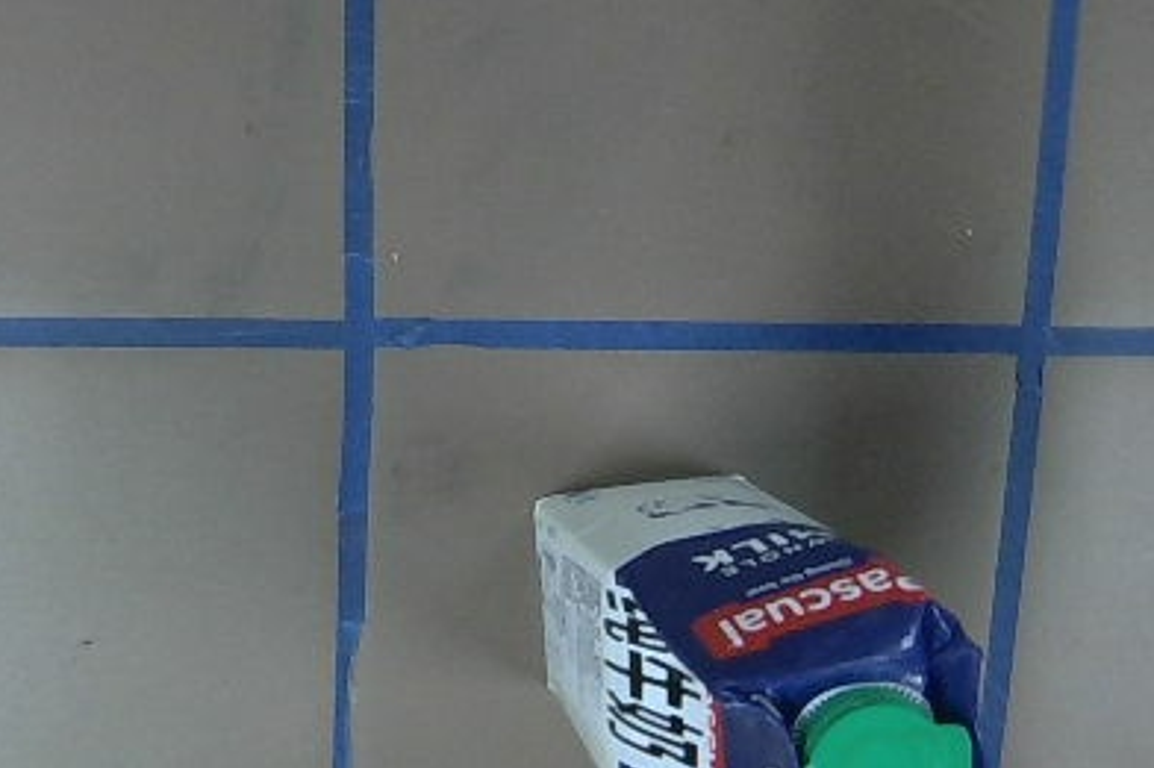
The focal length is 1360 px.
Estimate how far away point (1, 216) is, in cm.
45.0
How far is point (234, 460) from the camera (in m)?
0.469
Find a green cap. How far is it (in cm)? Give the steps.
Location: (884, 763)
Endpoints: (804, 767), (971, 750)
Apparent size = √((971 - 804)² + (767 - 750)²) = 168 px
Physical size ≈ 3.6 cm
Depth = focal length · physical size / apparent size = 1360 · 3.6 / 168 = 29.1 cm
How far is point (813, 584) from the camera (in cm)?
32.5
